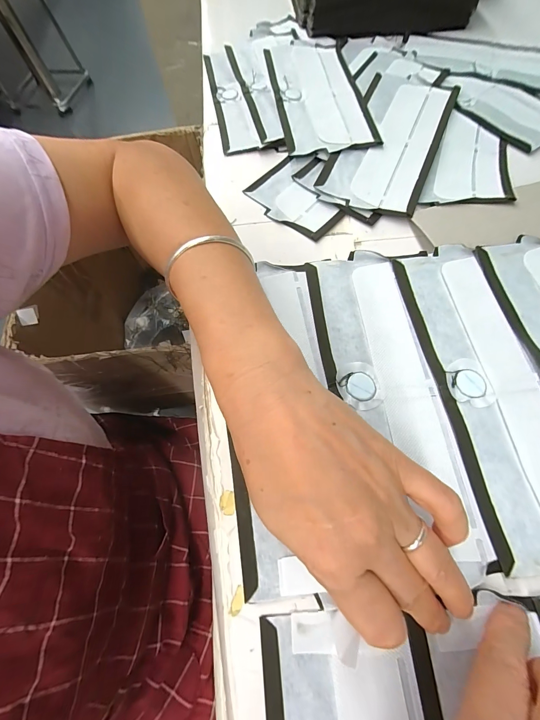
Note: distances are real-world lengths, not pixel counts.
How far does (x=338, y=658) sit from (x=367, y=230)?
0.34m

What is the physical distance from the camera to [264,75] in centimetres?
41.8

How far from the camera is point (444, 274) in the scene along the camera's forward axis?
26.3 centimetres

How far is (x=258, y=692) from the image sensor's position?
6.56 inches

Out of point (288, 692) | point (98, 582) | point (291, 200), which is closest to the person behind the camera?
point (288, 692)

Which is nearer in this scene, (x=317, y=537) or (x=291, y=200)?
(x=317, y=537)

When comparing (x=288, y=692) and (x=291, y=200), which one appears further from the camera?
(x=291, y=200)

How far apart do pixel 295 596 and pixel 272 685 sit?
0.04 m

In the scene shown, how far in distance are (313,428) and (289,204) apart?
0.27 metres

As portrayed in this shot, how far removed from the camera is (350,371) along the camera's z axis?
230mm

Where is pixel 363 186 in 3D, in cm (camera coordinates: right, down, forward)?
(10.0, -18.5, 33.1)

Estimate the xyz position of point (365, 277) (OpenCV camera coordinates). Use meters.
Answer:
(0.081, -0.070, 0.264)

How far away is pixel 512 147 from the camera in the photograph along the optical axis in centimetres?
35.9

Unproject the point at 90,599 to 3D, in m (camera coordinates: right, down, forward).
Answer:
(-0.125, 0.166, 0.216)

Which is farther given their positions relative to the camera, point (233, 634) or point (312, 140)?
point (312, 140)

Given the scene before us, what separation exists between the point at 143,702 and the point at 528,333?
46.2 cm

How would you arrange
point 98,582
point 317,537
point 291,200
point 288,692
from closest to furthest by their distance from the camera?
point 317,537
point 288,692
point 98,582
point 291,200

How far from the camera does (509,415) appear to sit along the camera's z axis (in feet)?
0.71

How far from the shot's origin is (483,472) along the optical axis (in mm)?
203

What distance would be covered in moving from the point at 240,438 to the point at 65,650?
0.18m

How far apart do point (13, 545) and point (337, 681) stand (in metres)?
0.20

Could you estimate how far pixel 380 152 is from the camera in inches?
13.82

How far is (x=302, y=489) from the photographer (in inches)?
5.72
